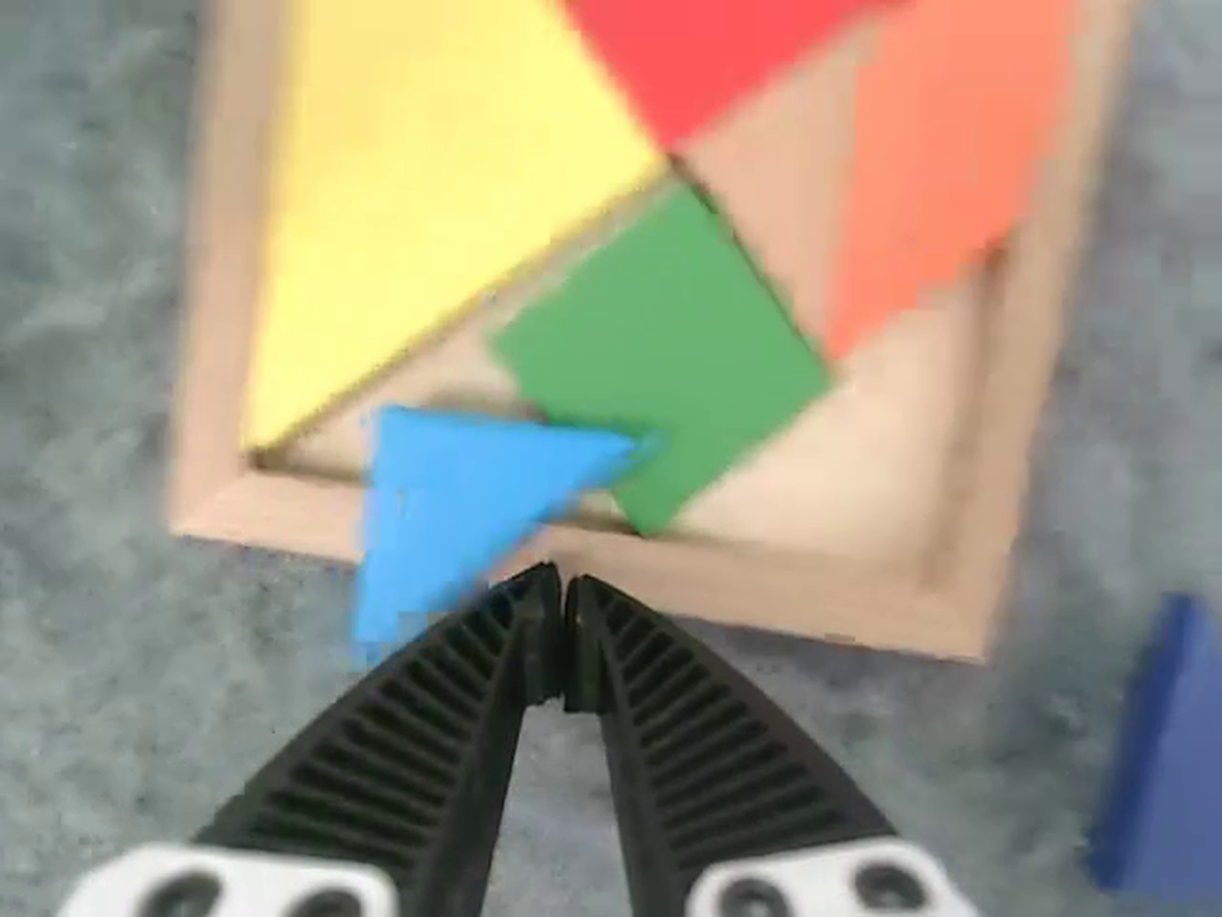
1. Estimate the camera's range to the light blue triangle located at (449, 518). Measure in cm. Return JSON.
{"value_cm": 12.3}
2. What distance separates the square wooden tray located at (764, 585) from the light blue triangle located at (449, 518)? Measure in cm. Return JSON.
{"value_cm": 4.9}
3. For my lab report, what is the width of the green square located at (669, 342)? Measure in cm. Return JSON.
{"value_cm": 3.4}
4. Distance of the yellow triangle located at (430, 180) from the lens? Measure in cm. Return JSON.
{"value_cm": 12.1}
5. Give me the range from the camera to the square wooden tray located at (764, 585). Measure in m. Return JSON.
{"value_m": 0.133}
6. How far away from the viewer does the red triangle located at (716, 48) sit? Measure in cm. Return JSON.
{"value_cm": 12.3}
